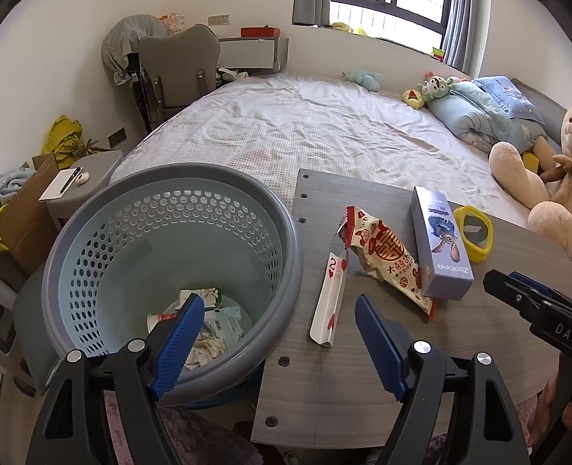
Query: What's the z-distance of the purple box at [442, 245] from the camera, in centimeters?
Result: 18.8 centimeters
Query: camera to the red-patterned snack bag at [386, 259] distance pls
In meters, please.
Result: 0.203 meters
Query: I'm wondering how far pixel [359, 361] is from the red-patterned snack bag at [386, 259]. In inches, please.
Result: 3.7 inches
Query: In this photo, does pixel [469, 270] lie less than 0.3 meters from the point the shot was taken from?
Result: yes
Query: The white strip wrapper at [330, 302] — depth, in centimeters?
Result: 17.6 centimeters
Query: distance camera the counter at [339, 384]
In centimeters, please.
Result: 14.3 centimeters
